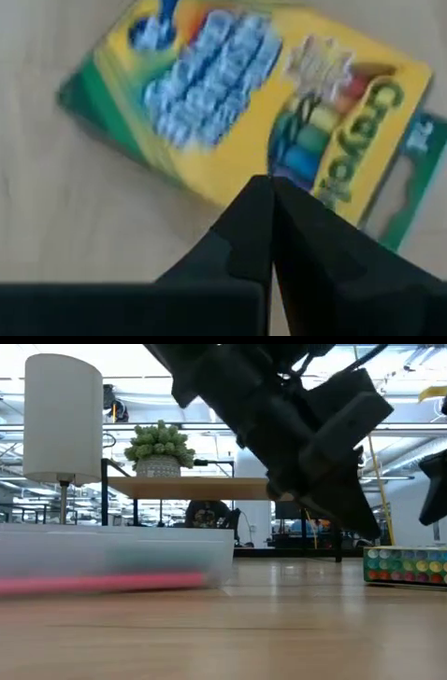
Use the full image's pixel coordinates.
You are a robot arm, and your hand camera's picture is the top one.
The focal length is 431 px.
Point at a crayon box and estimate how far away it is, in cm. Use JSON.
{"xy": [249, 106], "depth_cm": 13.7}
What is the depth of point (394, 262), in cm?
6.3
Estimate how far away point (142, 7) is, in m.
0.15
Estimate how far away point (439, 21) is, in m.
0.17
